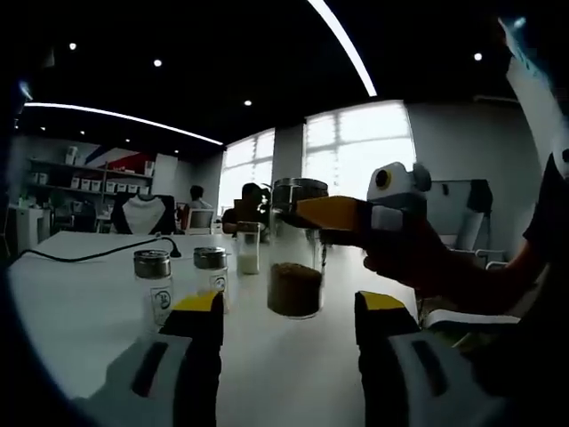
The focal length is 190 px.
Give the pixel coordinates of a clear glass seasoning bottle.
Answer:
[295,267]

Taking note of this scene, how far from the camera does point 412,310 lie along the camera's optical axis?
0.211m

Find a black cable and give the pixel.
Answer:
(89, 256)

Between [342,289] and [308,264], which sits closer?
[308,264]

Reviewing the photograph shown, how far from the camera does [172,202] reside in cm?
103.0

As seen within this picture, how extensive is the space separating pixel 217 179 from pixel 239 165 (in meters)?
0.789

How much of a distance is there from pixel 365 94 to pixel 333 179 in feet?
4.805

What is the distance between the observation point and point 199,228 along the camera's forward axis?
2502mm

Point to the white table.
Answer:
(80, 311)

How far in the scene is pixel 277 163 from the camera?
3.179 metres

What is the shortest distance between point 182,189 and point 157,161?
1116mm

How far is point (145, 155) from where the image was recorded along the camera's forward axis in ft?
12.129

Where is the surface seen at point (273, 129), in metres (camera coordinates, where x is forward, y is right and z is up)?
(3.327, -0.332, 1.596)

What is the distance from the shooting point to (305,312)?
14.0 cm

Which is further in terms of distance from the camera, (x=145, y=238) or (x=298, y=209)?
(x=145, y=238)

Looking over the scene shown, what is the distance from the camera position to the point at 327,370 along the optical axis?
117mm

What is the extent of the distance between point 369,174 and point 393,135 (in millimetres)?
671

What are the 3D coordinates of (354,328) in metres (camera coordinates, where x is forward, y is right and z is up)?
(0.187, 0.078, -0.141)

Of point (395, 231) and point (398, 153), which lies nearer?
point (395, 231)

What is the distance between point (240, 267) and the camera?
40.8 centimetres
